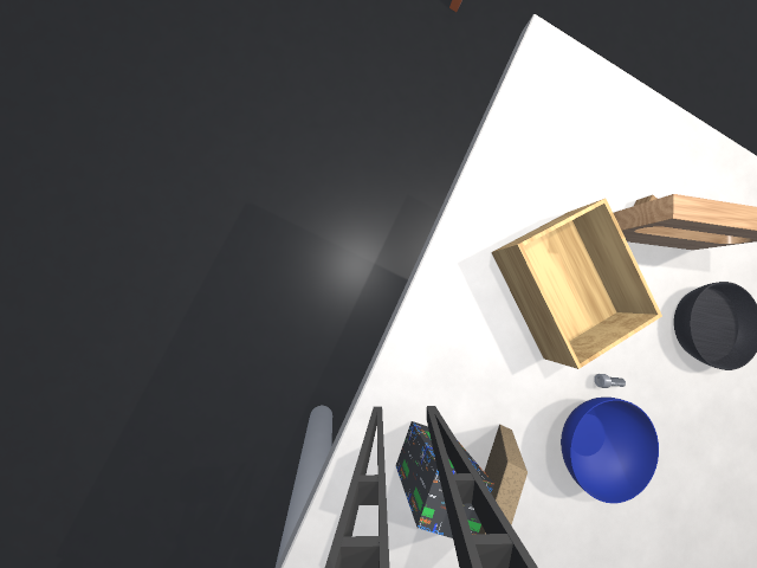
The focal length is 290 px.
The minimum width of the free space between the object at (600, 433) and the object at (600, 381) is 1.5 cm.
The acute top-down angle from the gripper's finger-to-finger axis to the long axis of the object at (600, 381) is 7°.
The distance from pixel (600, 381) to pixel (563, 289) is 13.8 cm.
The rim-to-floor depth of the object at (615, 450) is 4.2 cm.
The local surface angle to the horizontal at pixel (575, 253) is 0°.
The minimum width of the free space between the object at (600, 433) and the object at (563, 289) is 5.9 cm.
